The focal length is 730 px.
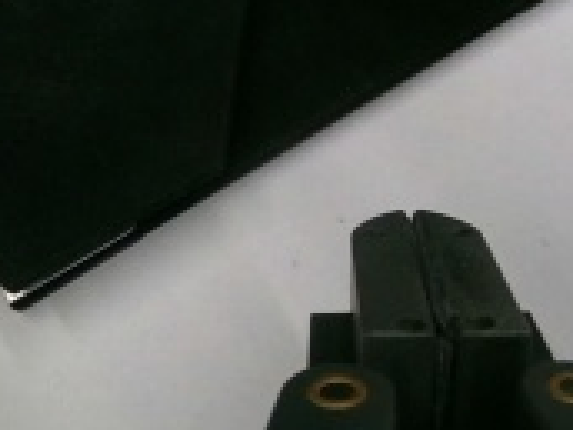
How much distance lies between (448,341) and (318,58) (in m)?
0.11

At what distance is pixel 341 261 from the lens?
0.496 feet

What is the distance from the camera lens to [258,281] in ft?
0.49

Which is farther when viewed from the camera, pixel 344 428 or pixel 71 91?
pixel 71 91

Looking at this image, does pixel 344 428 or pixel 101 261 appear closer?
pixel 344 428

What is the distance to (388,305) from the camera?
0.08 metres

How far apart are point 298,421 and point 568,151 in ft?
0.38

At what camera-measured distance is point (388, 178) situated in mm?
158

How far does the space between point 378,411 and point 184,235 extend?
0.09m

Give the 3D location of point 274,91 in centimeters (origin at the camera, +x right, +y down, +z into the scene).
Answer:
(-0.2, -2.8, 16.6)

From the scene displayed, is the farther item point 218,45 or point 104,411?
point 218,45

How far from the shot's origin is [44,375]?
14.6cm

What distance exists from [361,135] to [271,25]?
0.04 meters

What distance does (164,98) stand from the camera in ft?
0.54

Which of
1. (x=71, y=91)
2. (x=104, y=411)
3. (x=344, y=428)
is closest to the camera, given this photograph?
(x=344, y=428)

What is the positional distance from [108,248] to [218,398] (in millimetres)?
39

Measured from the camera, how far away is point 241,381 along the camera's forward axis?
143mm

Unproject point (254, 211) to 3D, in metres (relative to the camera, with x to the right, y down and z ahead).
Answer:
(-0.006, -0.001, 0.157)

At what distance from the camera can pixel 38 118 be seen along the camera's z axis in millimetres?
163

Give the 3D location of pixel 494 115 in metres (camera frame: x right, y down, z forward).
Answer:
(0.048, -0.023, 0.162)

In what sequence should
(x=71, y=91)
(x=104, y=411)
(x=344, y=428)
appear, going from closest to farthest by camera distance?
1. (x=344, y=428)
2. (x=104, y=411)
3. (x=71, y=91)

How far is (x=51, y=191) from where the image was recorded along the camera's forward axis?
0.513 feet

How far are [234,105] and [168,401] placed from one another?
0.07 meters
